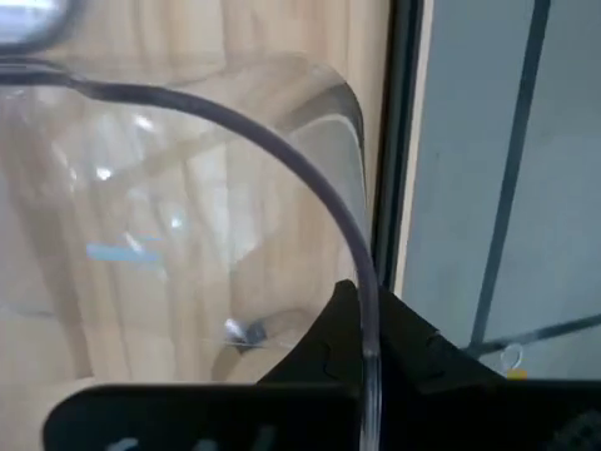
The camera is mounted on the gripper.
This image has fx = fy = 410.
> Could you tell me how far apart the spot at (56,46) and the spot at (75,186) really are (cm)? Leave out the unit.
9.2
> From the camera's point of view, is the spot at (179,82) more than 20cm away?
yes
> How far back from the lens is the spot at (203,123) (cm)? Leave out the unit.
31.2
